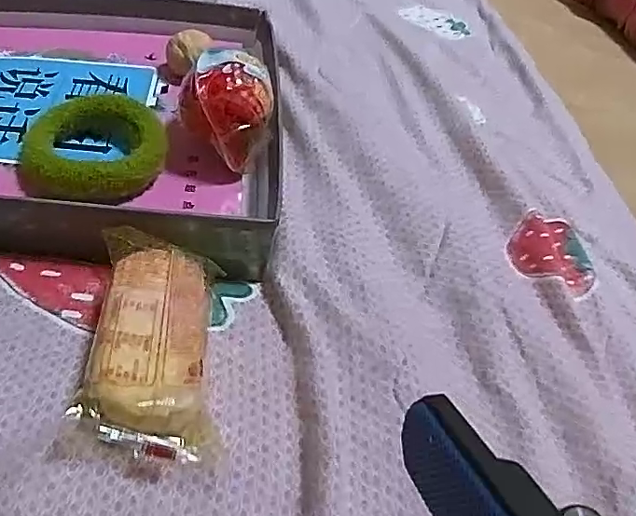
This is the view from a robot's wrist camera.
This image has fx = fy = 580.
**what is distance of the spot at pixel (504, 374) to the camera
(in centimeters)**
24.3

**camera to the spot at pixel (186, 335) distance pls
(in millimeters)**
195

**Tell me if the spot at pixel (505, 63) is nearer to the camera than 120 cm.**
Yes

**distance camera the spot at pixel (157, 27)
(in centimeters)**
39.1

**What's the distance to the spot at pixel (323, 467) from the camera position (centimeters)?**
19.3

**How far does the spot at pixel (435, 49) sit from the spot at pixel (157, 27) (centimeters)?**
23.8

